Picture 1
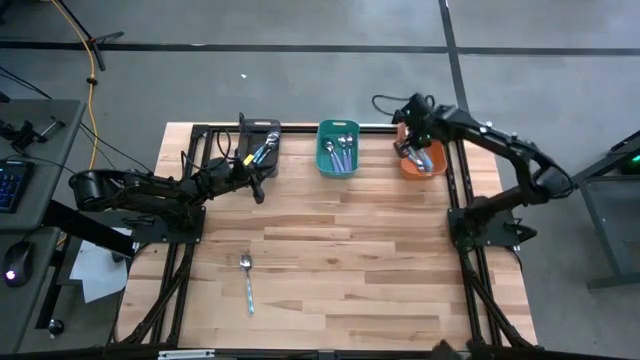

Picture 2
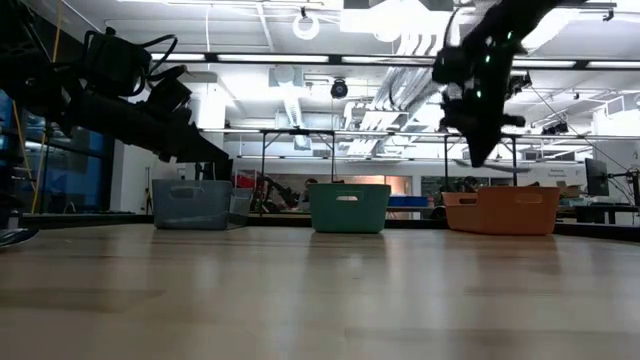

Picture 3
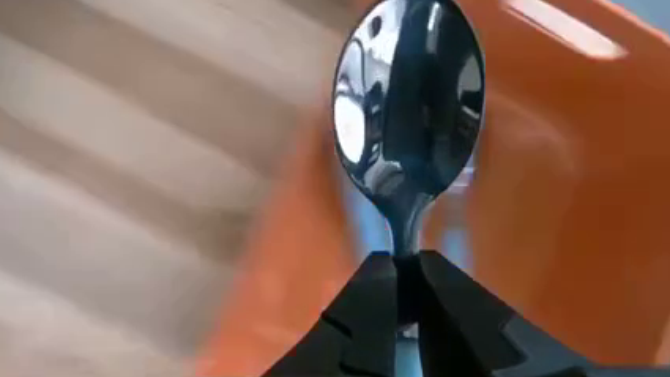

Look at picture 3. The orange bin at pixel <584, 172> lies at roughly 23.5 cm from the camera.
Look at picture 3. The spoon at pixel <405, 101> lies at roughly 10.5 cm from the camera.
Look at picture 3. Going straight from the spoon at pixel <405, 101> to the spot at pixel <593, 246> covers 15.1 cm.
